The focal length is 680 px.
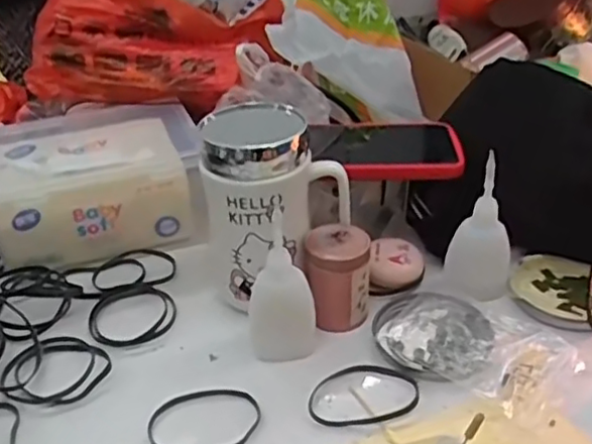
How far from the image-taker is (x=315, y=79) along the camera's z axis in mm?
638

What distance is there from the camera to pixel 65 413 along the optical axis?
423 millimetres

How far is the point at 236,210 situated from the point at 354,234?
3.39 inches

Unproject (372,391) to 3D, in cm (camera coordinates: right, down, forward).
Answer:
(4.9, 10.8, 43.3)

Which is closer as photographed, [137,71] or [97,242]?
[97,242]

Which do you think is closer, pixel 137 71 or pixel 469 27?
pixel 137 71

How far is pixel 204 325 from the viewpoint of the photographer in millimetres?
493

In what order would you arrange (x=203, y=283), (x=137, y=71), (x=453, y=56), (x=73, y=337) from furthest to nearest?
(x=453, y=56)
(x=137, y=71)
(x=203, y=283)
(x=73, y=337)

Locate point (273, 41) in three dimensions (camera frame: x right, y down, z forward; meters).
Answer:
(-0.020, -0.164, 0.619)

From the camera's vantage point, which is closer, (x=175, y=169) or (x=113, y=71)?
(x=175, y=169)

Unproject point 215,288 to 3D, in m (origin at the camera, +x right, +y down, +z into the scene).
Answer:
(-0.063, 0.052, 0.527)

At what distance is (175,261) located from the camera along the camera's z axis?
0.559 metres

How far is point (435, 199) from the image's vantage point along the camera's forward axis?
0.581 m

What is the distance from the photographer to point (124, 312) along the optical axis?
1.639 ft

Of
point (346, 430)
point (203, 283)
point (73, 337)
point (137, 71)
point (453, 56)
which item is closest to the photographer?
point (346, 430)

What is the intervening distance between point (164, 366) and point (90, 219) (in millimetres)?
147

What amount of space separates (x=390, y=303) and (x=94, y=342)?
0.216 meters

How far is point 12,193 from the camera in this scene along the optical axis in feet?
1.652

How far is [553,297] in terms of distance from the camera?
19.93 inches

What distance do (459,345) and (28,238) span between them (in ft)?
1.089

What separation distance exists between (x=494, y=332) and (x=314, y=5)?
1.078 ft

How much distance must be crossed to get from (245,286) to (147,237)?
126mm

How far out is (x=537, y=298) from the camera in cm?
50.1
